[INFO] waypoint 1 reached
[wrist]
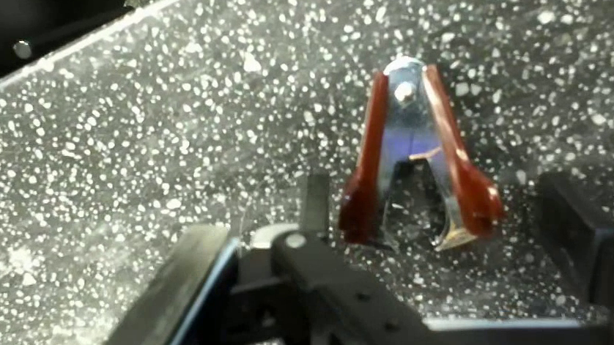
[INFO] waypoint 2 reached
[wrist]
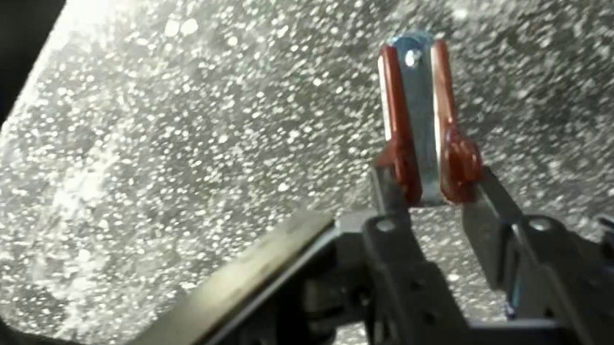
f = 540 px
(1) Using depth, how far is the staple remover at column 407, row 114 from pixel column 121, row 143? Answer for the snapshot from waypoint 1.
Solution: About 4.0 in.
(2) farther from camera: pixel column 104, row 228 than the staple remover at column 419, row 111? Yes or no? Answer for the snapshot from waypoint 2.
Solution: Yes.
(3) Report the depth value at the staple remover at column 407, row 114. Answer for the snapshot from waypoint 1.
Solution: About 6.6 in.
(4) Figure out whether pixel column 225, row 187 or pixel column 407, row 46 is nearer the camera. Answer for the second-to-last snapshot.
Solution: Pixel column 407, row 46.
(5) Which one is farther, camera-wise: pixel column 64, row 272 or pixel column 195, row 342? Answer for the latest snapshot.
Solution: Pixel column 64, row 272.
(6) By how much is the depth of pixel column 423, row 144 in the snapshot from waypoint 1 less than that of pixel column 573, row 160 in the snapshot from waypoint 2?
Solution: 2.5 in.
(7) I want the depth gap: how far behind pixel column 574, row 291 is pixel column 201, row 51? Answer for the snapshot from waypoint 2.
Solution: About 4.8 in.
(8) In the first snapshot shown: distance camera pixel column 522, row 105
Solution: About 6.8 in.
